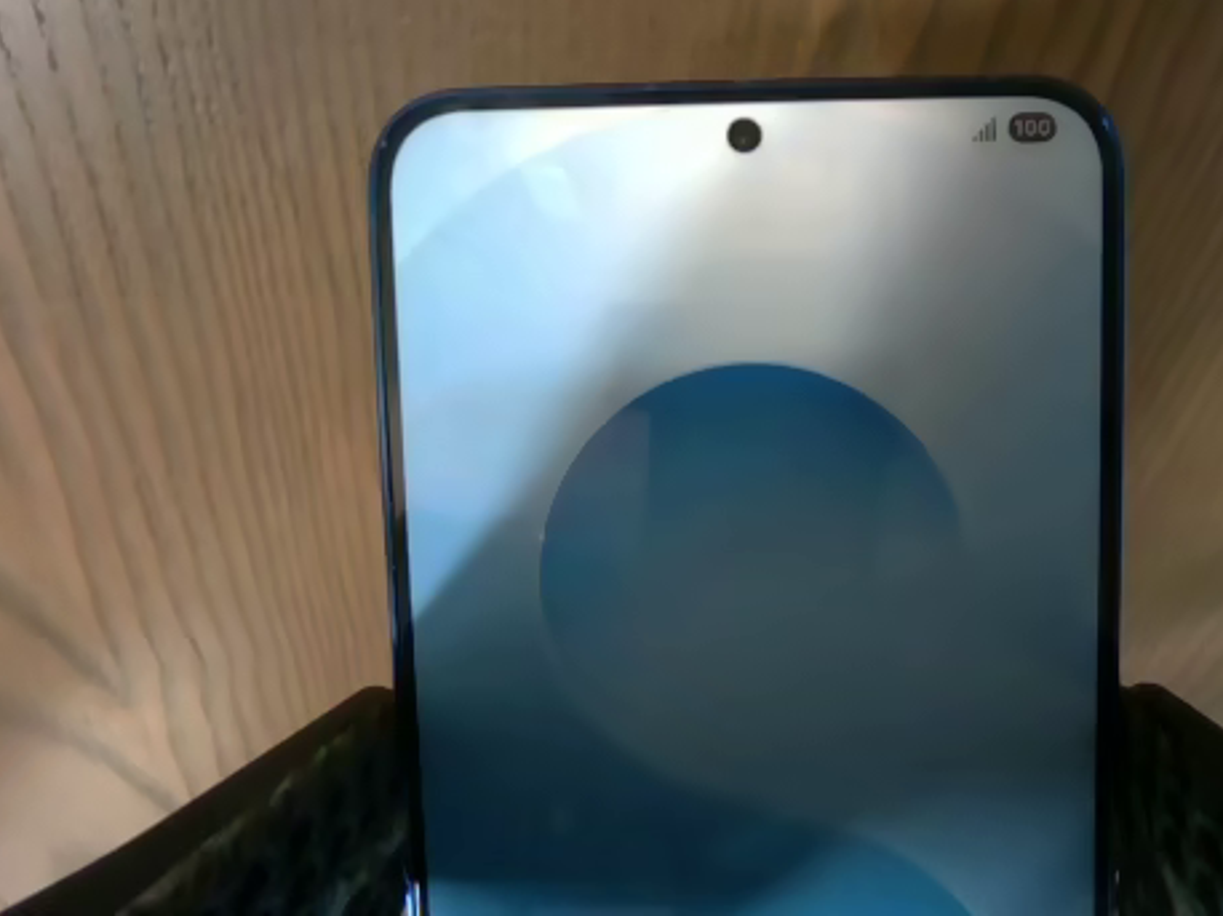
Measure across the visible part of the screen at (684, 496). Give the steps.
Physical size: about 7.1 cm
Edges: (385, 496), (1120, 496)
Apparent size = 1120 - 385 = 735 px
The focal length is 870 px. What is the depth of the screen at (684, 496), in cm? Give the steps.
Depth = focal length * physical size / apparent size = 870 * 7.1 / 735 = 8.4 cm
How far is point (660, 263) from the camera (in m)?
0.08
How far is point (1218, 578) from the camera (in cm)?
31.2
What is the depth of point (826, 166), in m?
0.08
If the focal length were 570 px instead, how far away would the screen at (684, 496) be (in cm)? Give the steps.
Depth = focal length * physical size / apparent size = 570 * 7.1 / 735 = 5.5 cm
